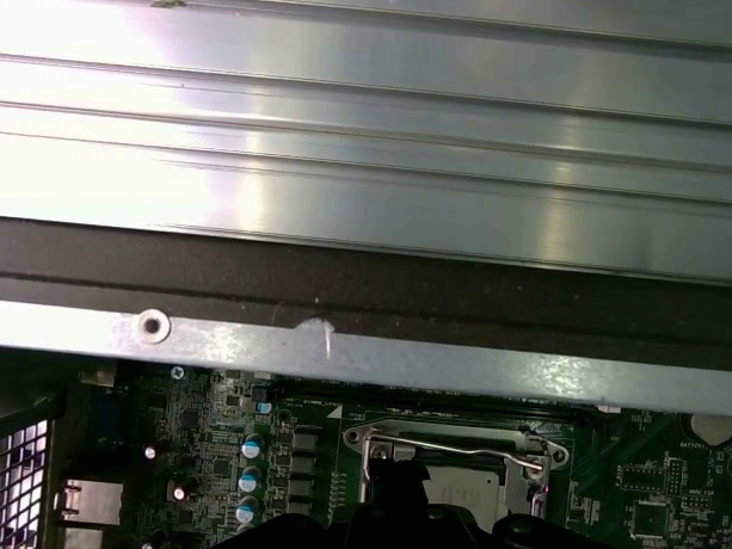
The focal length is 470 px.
1. what depth is the spot at (627, 65) at
Answer in millimeters.
244 mm
2. So which is further, the spot at (309, 482) or the spot at (595, 65)?
The spot at (595, 65)
3. From the camera's point of view, which is nearer: the spot at (79, 387) or the spot at (403, 8)?
The spot at (79, 387)
4. The spot at (79, 387) from the spot at (595, 65), distance (millimeters)?
287 mm
